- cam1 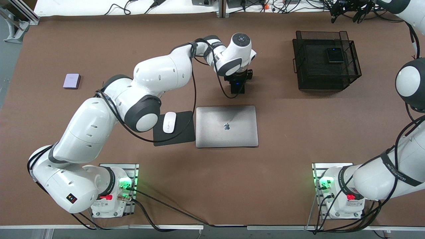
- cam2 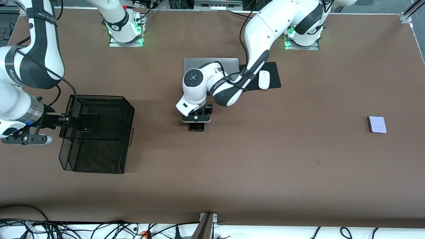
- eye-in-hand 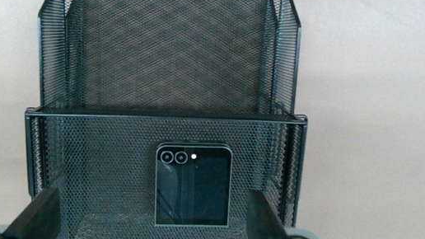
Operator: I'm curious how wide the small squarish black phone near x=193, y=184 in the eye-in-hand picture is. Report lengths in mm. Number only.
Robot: 70
